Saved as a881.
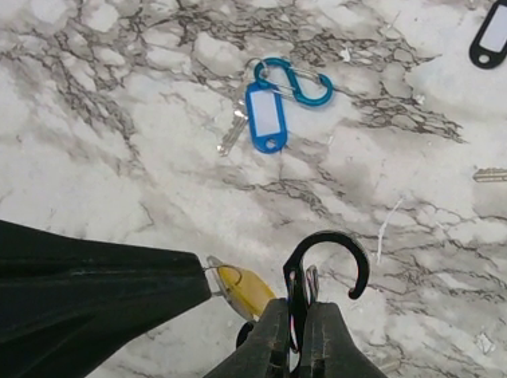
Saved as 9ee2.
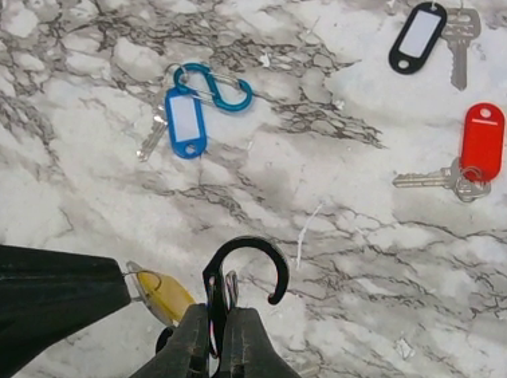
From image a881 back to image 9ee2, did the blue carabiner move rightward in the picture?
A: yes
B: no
B
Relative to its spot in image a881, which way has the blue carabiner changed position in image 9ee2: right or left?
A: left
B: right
A
